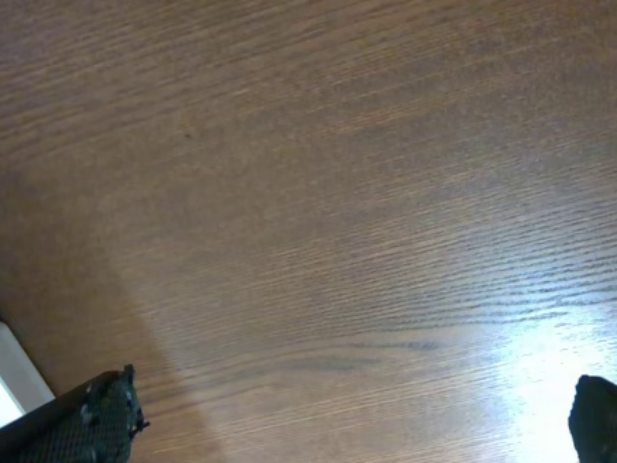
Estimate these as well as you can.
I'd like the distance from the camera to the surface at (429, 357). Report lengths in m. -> Around 0.269 m.
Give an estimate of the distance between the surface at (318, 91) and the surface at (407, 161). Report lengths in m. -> Approximately 0.058 m.
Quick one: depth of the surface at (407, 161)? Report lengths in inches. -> 9.3 in from the camera.
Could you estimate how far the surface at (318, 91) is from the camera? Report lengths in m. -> The surface at (318, 91) sits about 0.230 m away.
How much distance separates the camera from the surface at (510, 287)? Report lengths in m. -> Looks like 0.250 m.
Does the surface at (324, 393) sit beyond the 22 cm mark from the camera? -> Yes.
